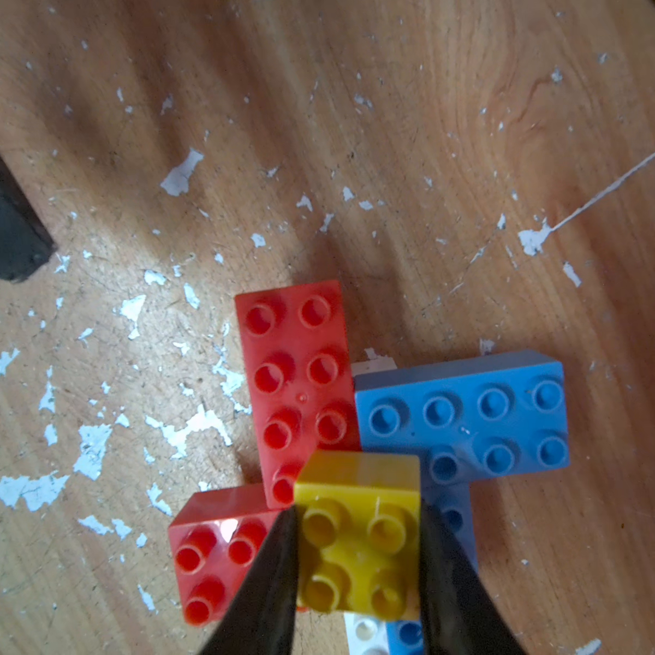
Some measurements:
Q: Is the yellow square @ (x=357, y=492) to the left or right of the blue brick @ (x=477, y=415) in the image?
A: left
Q: Is the yellow square @ (x=357, y=492) more than 50 millimeters wide from edge to edge? Write 1 for yes and 0 for no.
A: 0
